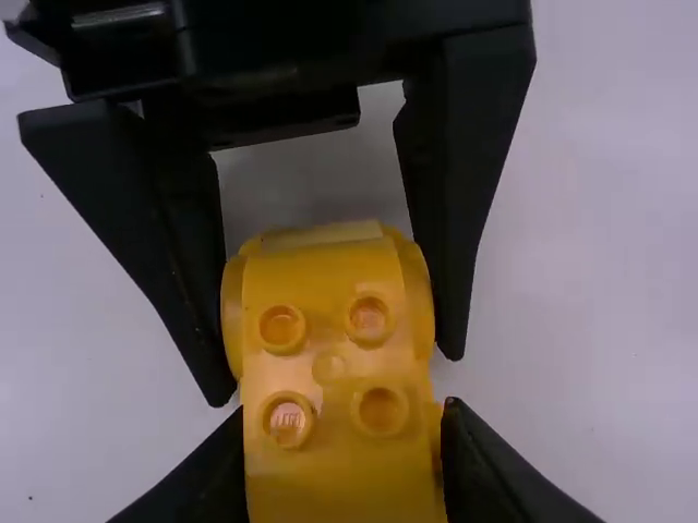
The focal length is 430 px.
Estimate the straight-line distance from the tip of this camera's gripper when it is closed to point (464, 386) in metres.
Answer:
0.052

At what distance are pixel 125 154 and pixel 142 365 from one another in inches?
3.04

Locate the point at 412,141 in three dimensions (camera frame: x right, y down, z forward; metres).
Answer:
(0.015, -0.031, 0.105)

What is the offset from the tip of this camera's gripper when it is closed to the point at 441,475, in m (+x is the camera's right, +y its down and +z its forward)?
(0.017, 0.006, -0.011)

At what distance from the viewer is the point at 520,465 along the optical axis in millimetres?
64

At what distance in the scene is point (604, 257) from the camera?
150mm

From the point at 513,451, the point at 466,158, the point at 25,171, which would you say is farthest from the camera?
the point at 25,171

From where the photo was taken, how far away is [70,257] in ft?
0.483

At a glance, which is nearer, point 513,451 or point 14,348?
point 513,451

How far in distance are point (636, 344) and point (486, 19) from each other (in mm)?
116

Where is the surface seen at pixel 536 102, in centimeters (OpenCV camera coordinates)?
(7.7, -6.8, 17.5)

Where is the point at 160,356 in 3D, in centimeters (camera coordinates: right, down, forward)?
(-6.0, 2.9, 13.5)

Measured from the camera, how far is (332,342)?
0.083 meters

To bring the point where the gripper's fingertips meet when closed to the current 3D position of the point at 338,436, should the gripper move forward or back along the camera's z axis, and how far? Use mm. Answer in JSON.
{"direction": "back", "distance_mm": 17}

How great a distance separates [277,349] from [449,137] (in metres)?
0.054

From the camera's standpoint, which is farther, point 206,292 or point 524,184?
point 524,184

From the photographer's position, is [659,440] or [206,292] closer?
[206,292]

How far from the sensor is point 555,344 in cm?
13.9

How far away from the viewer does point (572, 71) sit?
18.2 cm

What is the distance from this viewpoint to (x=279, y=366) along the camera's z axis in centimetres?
8.2

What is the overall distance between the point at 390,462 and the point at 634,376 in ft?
0.332

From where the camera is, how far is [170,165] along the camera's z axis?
10.0 centimetres

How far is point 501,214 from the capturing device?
0.511ft

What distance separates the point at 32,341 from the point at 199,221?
0.076 meters

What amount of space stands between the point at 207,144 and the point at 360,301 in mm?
72

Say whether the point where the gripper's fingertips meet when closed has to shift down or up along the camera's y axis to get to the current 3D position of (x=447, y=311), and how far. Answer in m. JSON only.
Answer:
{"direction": "up", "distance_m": 0.023}

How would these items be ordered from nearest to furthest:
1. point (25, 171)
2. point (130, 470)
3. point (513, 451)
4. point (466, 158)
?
point (513, 451), point (466, 158), point (130, 470), point (25, 171)
